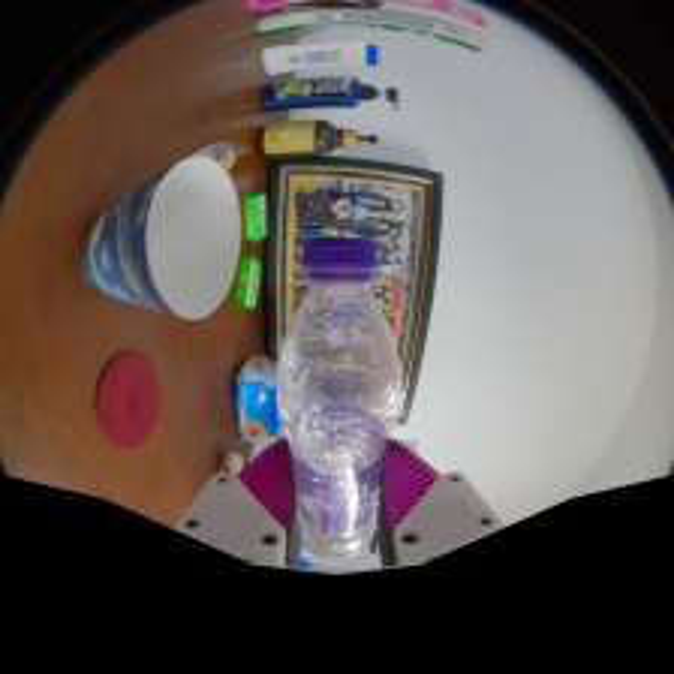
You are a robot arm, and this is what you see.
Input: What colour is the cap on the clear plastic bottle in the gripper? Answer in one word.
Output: Purple
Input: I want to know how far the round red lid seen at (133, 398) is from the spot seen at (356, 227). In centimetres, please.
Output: roughly 46.0cm
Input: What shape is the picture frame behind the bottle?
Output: The picture frame is rectangular.
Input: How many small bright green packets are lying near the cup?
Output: There are two small bright green packets near the cup.
